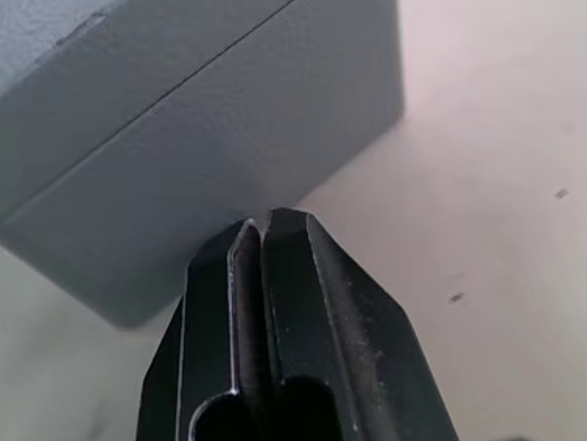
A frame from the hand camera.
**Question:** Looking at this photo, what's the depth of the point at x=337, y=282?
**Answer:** 73 mm.

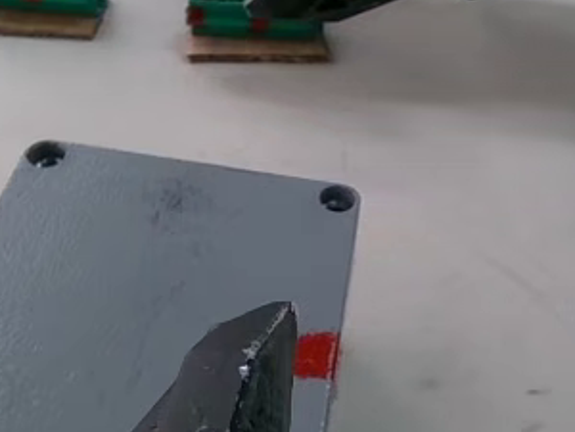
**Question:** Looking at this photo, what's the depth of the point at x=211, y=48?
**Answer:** 275 mm.

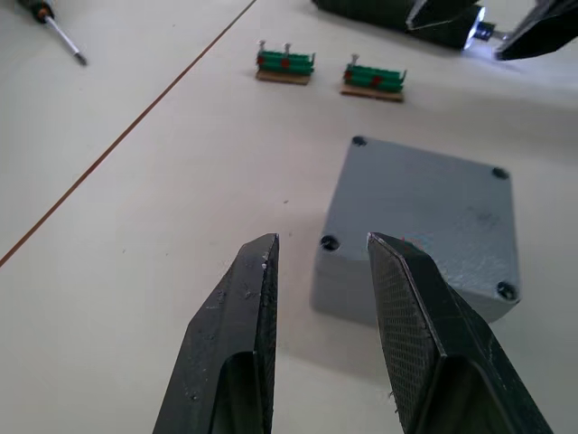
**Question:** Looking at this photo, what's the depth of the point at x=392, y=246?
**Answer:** 85 mm.

